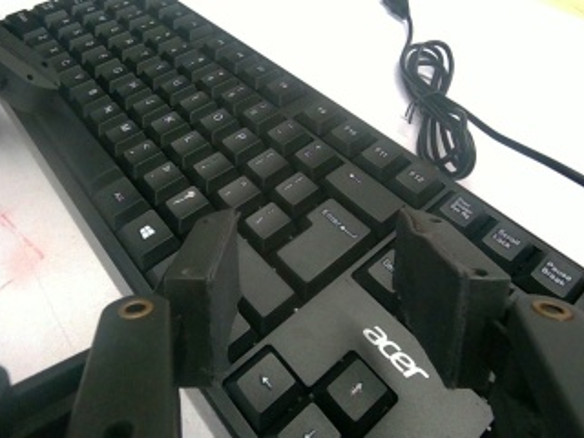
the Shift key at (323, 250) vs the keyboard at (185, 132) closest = Shift key
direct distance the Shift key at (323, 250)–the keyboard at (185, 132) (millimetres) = 91
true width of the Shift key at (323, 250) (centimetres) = 2.0
